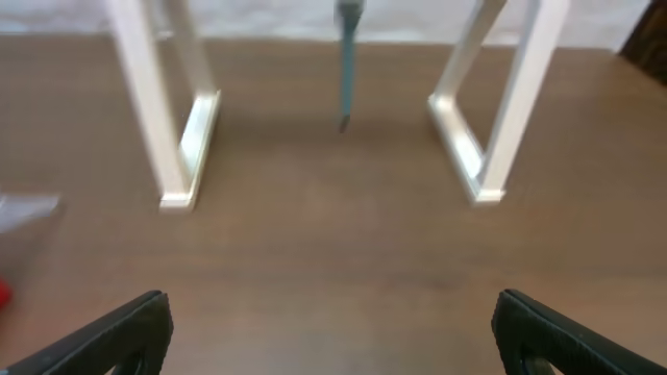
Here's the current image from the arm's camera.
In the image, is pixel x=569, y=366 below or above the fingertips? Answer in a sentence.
In the image, pixel x=569, y=366 is below the fingertips.

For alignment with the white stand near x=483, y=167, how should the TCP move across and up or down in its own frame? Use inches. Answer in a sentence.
Move the gripper 5.3 inches to the right and 2.2 inches down.

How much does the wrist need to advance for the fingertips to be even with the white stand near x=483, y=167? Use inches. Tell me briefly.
8.4 inches along the approach axis.

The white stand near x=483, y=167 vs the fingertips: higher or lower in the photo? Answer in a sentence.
The white stand near x=483, y=167 is higher in the photo.

